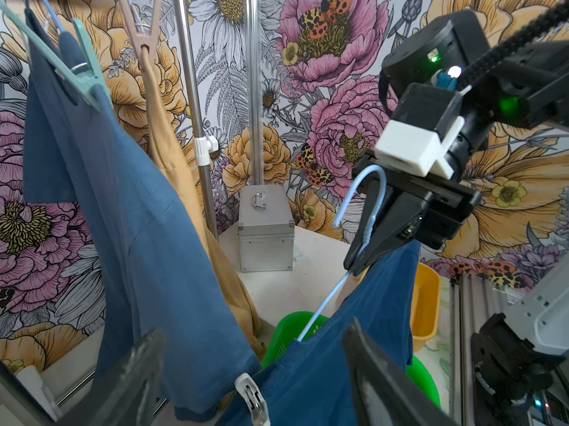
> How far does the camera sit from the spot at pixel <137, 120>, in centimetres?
The camera sees the spot at pixel <137, 120> at a depth of 52.6 cm.
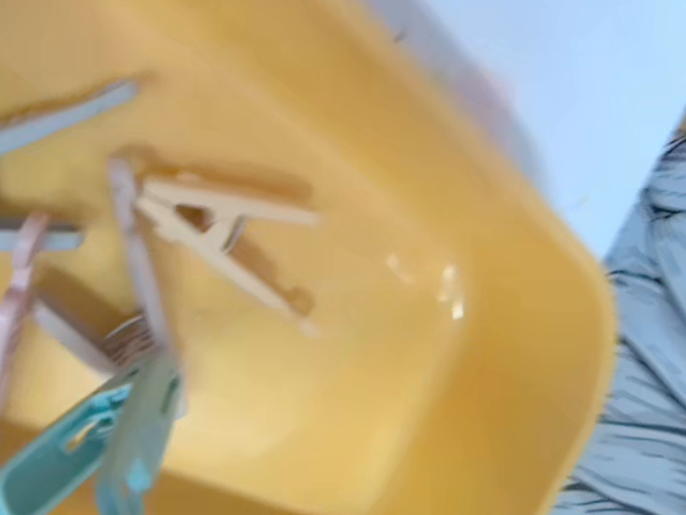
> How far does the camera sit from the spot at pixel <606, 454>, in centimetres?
The camera sees the spot at pixel <606, 454> at a depth of 34.2 cm.
